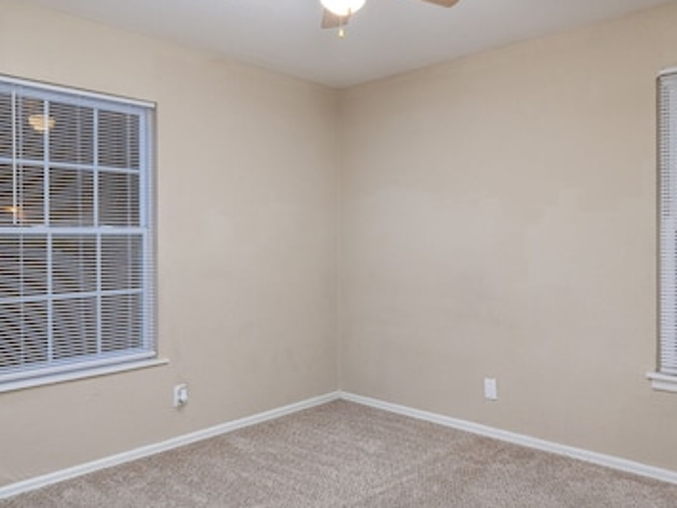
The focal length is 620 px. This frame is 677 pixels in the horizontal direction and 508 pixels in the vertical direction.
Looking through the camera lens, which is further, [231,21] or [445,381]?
[445,381]

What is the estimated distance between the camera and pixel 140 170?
12.3 feet

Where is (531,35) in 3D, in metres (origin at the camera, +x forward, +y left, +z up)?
(3.72, -1.16, 1.32)

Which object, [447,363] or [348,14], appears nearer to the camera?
[348,14]

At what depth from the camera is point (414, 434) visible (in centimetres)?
407

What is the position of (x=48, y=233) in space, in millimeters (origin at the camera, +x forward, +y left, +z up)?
(3320, 1577, 109)

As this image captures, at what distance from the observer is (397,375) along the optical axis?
15.0 ft

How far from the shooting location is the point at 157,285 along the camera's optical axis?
3779mm

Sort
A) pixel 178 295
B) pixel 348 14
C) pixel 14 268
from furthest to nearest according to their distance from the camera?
pixel 178 295 → pixel 14 268 → pixel 348 14

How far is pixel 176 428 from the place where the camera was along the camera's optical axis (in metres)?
3.86

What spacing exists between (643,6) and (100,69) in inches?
118

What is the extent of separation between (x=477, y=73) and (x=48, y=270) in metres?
2.90

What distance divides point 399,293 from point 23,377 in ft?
8.27

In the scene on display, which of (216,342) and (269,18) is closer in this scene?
(269,18)

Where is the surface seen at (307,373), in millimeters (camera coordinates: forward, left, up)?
(4702, 236, -909)

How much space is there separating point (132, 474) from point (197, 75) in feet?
8.01

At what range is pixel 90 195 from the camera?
3.51 m

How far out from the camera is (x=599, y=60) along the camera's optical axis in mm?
3508

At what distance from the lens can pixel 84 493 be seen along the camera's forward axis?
3.14 metres

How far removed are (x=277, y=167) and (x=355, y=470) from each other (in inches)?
85.2

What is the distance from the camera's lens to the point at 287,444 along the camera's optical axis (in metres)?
3.89

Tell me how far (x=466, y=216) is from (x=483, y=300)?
0.57 metres

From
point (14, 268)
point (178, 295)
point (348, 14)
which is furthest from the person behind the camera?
point (178, 295)
